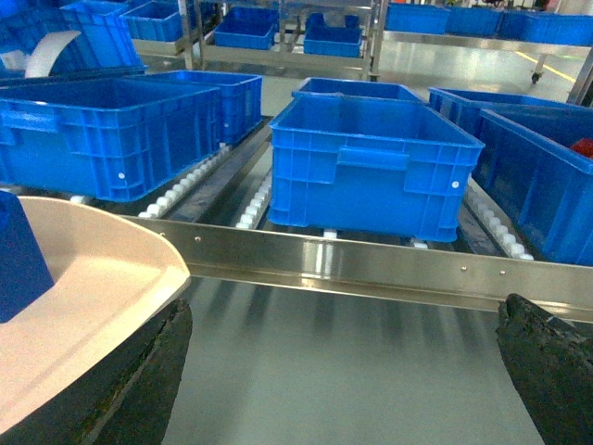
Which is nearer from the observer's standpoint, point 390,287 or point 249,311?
point 390,287

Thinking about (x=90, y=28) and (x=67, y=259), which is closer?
(x=67, y=259)

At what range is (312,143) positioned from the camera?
0.55 m

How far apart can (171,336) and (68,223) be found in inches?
10.75

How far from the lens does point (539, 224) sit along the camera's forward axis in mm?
636

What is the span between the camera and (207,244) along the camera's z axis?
0.59 m

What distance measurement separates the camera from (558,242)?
589 millimetres

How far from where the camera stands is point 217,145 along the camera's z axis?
3.205 feet

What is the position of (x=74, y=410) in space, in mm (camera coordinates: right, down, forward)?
(-40, 32, 65)

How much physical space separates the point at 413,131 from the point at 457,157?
429mm

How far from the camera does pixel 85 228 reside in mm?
304

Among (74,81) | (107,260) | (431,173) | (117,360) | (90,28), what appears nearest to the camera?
(117,360)

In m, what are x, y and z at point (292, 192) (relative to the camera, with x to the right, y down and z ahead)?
(-0.018, -0.060, 0.594)

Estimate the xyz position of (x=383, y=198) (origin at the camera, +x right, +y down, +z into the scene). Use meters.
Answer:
(0.125, -0.049, 0.585)

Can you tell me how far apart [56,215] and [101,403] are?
0.29 metres

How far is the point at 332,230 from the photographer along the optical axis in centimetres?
62.9

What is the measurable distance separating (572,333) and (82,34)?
1.41 m

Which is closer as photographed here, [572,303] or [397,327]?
[572,303]

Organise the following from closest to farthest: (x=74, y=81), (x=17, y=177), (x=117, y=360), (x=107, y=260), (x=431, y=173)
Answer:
(x=117, y=360) < (x=107, y=260) < (x=431, y=173) < (x=17, y=177) < (x=74, y=81)

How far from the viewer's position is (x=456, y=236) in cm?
60.9

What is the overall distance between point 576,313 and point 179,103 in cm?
80.6

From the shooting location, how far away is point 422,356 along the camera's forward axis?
34.97 inches
